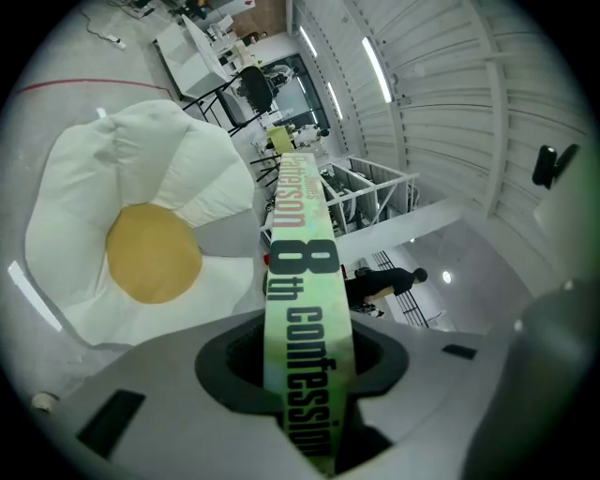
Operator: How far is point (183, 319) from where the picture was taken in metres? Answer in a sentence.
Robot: That's 0.4 m.
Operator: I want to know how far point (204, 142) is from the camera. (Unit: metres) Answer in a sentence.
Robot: I'd say 0.4 m.
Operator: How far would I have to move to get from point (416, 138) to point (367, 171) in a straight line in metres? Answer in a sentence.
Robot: I'd say 1.3 m.
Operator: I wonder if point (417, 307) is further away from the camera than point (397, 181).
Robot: Yes
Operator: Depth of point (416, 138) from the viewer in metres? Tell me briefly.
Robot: Around 1.9 m.
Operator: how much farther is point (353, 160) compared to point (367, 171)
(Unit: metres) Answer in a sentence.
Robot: Point (353, 160) is farther by 0.5 m.
